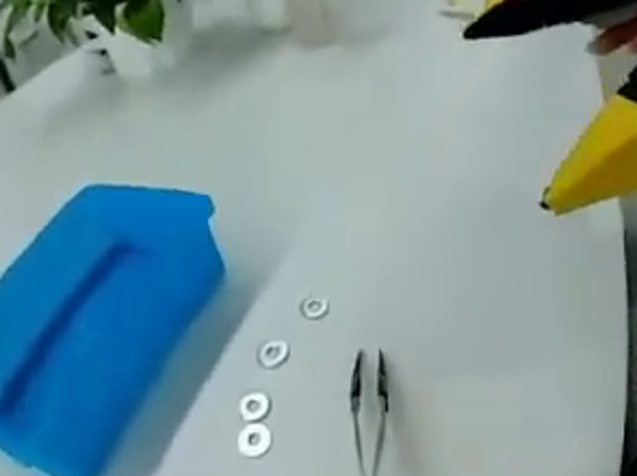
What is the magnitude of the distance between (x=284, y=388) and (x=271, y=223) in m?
0.13

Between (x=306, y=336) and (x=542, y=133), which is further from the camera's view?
(x=542, y=133)

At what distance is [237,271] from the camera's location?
283mm

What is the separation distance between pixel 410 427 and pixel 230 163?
268 millimetres

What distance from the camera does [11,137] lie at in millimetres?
602

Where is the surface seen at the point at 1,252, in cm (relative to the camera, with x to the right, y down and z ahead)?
(-30.6, 0.1, 36.3)

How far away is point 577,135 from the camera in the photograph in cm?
34.8

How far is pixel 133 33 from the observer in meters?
0.54

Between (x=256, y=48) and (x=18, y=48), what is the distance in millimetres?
3220

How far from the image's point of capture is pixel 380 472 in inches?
6.98

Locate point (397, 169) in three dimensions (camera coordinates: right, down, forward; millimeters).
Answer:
(58, -52, 337)

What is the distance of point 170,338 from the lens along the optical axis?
237 mm

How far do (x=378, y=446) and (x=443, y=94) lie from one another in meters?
0.35

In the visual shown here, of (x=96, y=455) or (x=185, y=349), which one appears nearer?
(x=96, y=455)

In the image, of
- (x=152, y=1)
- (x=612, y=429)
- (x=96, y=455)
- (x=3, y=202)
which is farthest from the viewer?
(x=152, y=1)

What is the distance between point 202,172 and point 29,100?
2.079ft

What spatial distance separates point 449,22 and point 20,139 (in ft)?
2.16

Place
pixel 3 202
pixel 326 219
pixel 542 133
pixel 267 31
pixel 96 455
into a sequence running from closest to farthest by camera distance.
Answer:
pixel 96 455 < pixel 326 219 < pixel 542 133 < pixel 3 202 < pixel 267 31

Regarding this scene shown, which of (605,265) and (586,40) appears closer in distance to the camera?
(605,265)

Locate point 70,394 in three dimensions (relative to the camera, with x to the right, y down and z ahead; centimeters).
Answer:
(-11.0, 6.3, 16.9)

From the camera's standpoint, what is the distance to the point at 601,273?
235 mm

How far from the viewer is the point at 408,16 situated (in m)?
0.65

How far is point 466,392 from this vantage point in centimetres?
19.8
